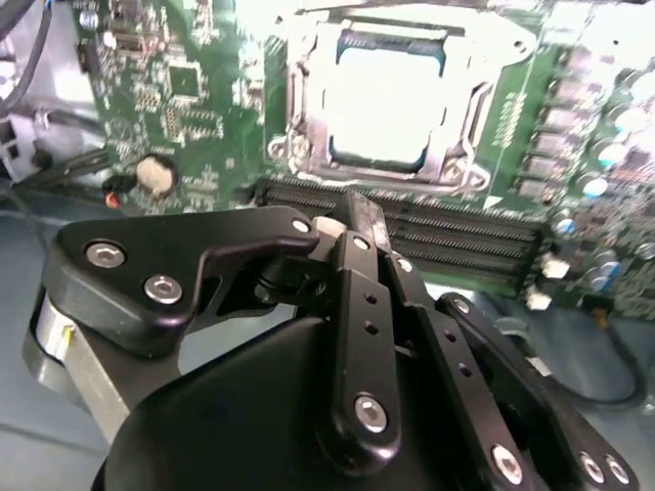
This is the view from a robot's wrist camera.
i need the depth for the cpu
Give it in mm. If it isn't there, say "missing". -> 165 mm
